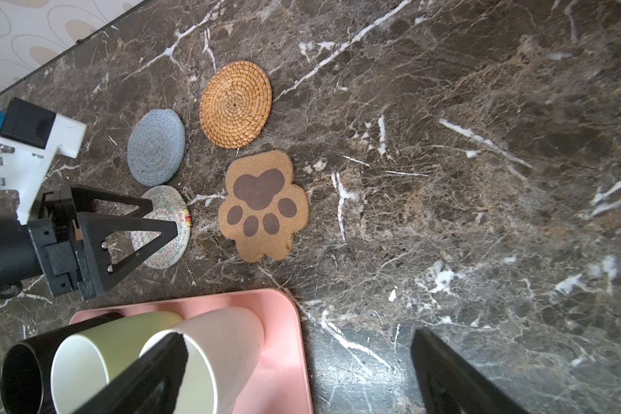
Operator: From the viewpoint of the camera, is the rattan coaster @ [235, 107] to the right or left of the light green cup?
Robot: right
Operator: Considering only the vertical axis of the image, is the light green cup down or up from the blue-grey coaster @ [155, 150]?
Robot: down
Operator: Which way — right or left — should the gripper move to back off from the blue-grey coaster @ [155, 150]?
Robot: right
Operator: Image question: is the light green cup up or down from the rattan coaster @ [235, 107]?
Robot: down
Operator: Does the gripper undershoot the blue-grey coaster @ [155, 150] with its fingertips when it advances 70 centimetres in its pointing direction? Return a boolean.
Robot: false
